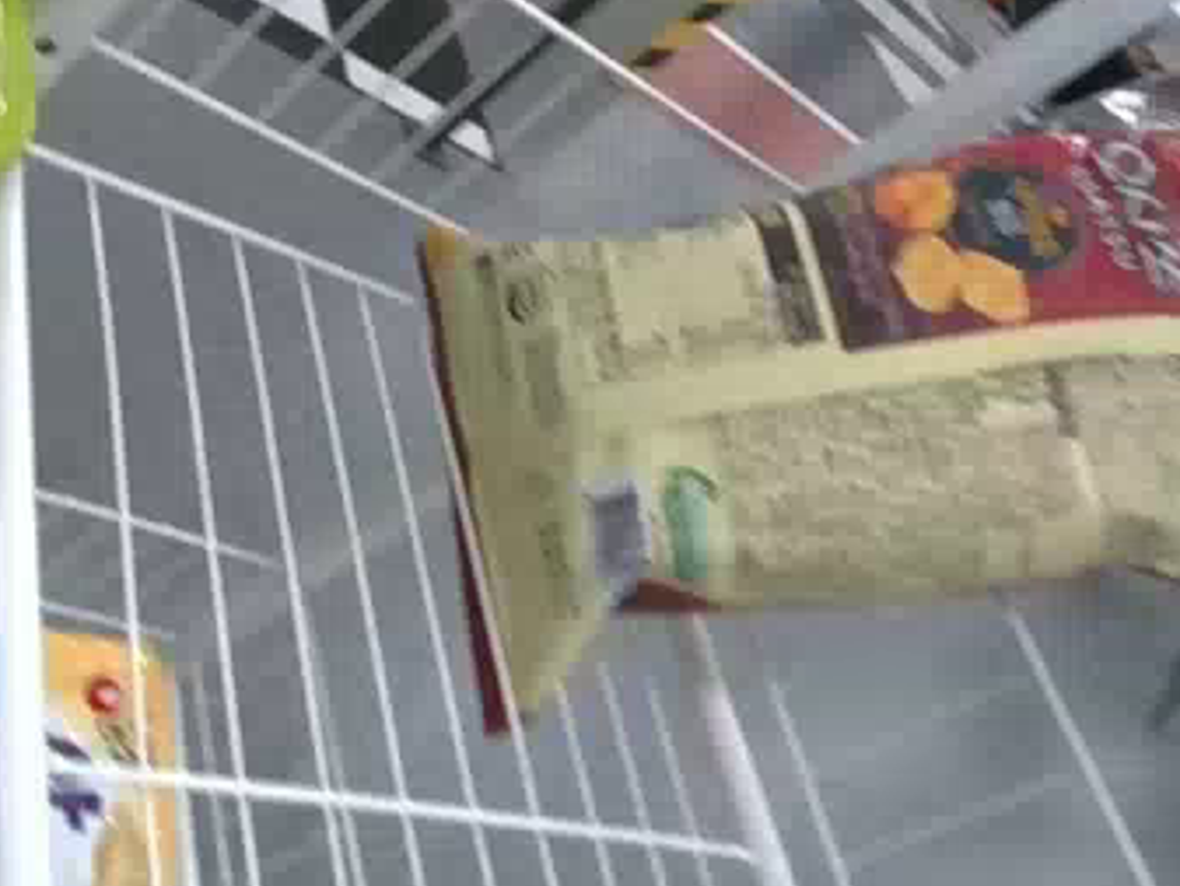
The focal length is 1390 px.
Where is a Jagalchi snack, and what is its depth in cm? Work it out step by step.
Position in the image: (1038, 355)
Edges: (891, 169), (952, 592)
Apparent size = sqrt((952 - 891)^2 + (592 - 169)^2) = 427 px
True size ≈ 11.7 cm
Depth = focal length * true size / apparent size = 1390 * 11.7 / 427 = 38.1 cm
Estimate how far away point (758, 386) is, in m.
0.359
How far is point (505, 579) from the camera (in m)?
0.378
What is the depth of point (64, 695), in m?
0.544
